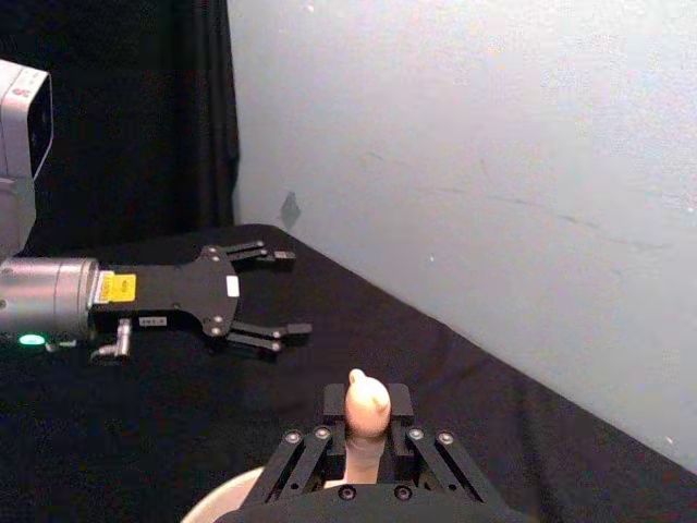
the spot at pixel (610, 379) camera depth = 40.3 cm
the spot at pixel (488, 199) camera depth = 46.4 cm
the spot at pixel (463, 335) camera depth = 53.0 cm
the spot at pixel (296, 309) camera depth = 55.8 cm
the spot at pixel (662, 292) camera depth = 35.5 cm
